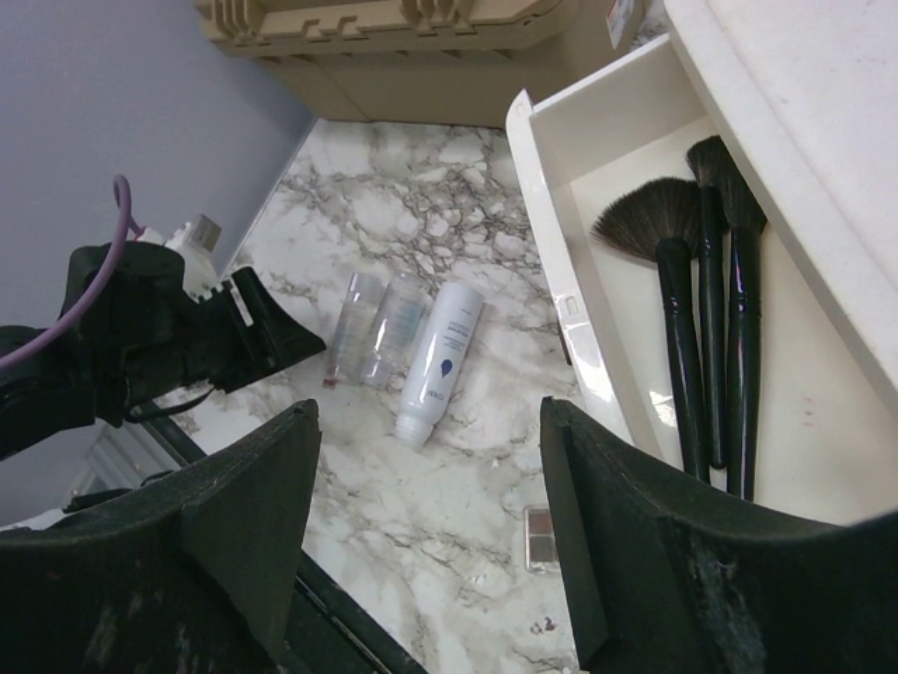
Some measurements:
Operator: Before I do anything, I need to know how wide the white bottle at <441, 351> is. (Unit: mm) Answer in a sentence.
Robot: My estimate is 41 mm.
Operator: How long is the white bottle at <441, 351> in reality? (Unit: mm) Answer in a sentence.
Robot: It measures roughly 154 mm.
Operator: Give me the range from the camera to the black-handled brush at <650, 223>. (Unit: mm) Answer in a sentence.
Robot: It's about 300 mm away.
